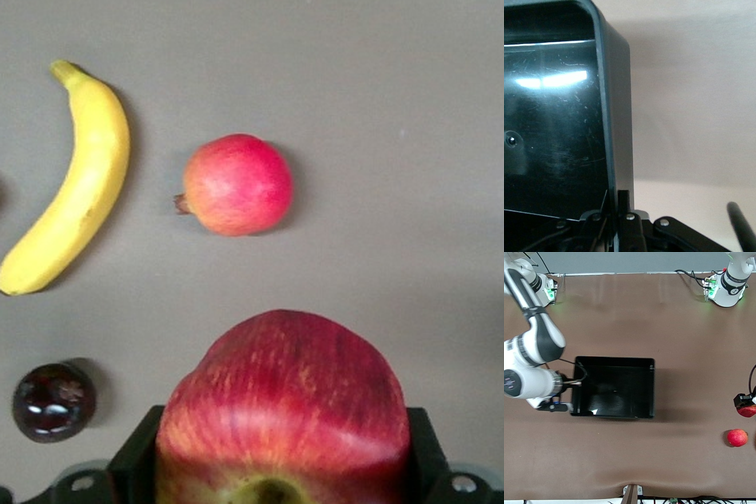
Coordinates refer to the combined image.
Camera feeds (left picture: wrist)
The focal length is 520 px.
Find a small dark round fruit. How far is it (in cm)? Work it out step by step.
Position in the image: (55, 400)
Endpoints: (26, 375), (80, 429)
Size in the image = √((80 - 26)² + (429 - 375)²) = 76 px
Real size ≈ 5.9 cm
Depth = focal length · real size / size in the image = 520 · 5.9 / 76 = 40.4 cm
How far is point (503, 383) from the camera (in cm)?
43.5
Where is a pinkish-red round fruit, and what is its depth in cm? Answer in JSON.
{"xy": [237, 185], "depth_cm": 35.3}
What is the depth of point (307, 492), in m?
0.118
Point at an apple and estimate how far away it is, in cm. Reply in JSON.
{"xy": [282, 438], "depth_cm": 11.6}
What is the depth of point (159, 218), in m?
0.429
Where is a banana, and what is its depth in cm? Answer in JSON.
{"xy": [69, 179], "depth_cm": 38.9}
